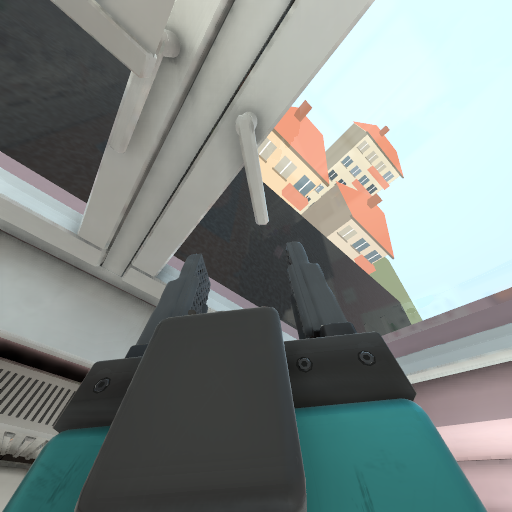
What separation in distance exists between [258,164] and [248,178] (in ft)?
0.06

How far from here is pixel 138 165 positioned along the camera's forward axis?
0.28 m

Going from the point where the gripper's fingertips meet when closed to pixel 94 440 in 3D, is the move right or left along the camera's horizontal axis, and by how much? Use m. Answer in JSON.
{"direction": "left", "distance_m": 0.032}

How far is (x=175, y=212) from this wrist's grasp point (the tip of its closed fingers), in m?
0.21

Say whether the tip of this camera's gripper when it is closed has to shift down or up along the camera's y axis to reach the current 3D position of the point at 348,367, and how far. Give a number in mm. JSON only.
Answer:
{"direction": "down", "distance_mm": 25}

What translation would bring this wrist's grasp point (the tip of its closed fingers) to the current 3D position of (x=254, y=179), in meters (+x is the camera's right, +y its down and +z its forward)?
(0.005, -0.090, 0.082)

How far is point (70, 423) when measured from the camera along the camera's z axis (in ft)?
0.19

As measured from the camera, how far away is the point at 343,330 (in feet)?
0.27

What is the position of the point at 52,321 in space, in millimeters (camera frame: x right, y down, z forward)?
(-336, 108, 363)

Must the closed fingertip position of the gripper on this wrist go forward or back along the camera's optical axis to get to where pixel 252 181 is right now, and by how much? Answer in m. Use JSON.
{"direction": "forward", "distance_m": 0.083}

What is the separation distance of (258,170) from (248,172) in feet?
0.04

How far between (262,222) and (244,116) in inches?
4.46

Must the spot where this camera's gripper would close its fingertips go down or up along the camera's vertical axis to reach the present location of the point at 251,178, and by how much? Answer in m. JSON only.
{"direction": "up", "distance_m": 0.091}

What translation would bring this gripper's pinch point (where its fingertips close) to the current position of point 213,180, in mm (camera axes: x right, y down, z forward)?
(-48, -104, 126)

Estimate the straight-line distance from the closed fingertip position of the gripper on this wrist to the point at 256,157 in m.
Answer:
0.13

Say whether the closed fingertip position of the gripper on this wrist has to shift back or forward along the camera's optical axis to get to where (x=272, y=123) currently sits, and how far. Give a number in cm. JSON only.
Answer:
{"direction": "forward", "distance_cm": 7.9}

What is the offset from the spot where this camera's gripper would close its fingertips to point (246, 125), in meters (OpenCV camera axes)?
(-0.002, -0.129, 0.049)

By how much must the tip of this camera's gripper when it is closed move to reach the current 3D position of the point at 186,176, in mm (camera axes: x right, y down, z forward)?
(-84, -110, 129)

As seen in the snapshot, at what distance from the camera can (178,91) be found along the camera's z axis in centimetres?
22.7

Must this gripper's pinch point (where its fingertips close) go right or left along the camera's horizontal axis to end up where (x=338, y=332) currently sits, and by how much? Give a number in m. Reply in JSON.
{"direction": "right", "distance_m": 0.037}
